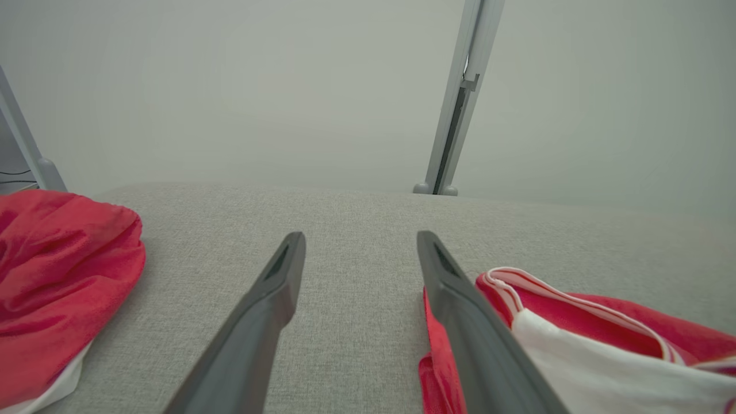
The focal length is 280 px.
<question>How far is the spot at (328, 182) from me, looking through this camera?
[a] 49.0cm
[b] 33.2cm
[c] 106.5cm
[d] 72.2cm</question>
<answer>[d] 72.2cm</answer>
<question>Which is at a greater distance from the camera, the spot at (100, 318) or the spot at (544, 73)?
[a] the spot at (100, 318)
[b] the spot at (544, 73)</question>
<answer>[b] the spot at (544, 73)</answer>
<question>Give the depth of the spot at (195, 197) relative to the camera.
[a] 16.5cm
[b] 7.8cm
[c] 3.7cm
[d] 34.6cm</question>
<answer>[d] 34.6cm</answer>
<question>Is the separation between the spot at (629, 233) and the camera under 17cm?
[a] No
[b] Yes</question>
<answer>[a] No</answer>
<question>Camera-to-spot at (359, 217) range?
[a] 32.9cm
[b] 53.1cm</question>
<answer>[a] 32.9cm</answer>
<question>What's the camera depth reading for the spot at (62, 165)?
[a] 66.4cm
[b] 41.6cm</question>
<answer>[a] 66.4cm</answer>
